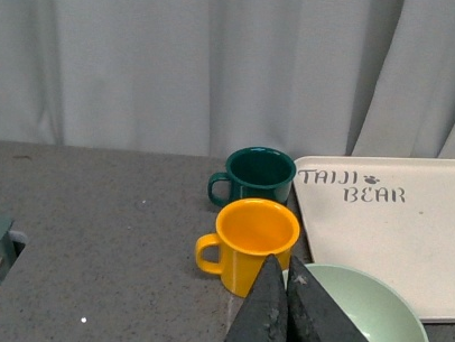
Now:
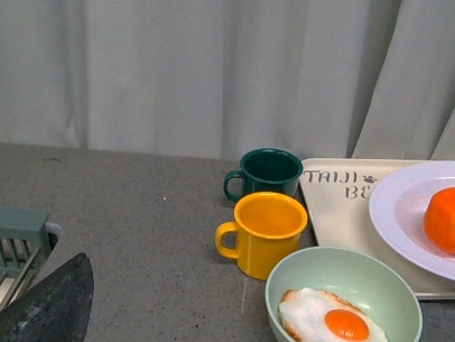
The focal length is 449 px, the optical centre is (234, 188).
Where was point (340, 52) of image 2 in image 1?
[339, 38]
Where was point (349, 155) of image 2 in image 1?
[349, 151]
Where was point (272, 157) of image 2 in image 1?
[262, 157]
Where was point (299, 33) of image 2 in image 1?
[293, 17]
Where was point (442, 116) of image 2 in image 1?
[451, 109]
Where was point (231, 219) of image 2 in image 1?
[213, 229]
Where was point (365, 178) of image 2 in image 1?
[367, 179]
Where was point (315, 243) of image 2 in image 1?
[309, 254]
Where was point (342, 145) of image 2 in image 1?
[341, 140]
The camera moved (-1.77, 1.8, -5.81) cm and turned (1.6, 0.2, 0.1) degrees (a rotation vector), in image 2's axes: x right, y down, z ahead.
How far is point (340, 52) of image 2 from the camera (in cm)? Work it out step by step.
Match in image 1: (339, 38)
Lens distortion: small
Corrected for the turn = (339, 38) rotated by (-1.6, -0.2, -0.1) degrees = (336, 52)
Disparity in x = 336 − 340 = -4 px, too small to triangulate
Estimated depth ≈ 58.4 cm
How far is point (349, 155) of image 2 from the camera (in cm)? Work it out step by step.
Match in image 1: (349, 151)
Lens distortion: small
Corrected for the turn = (349, 151) rotated by (-1.6, -0.2, -0.1) degrees = (347, 163)
Disparity in y = 163 − 155 = 8 px, too small to triangulate
Estimated depth ≈ 68.9 cm
